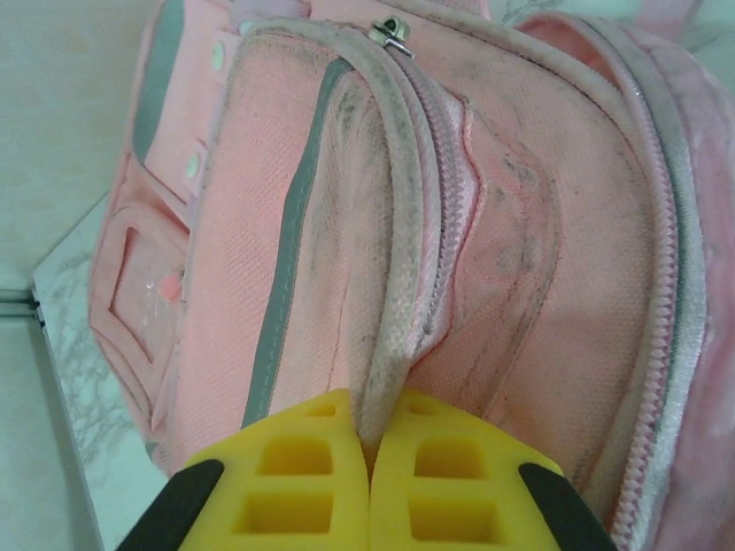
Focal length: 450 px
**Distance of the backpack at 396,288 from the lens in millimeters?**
74 mm.

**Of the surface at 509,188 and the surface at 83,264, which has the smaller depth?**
The surface at 509,188.

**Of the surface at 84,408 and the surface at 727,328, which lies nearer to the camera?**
The surface at 727,328.

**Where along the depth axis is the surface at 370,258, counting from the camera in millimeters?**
79 mm.

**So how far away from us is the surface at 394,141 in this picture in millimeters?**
79 mm.

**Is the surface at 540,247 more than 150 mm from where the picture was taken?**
No.

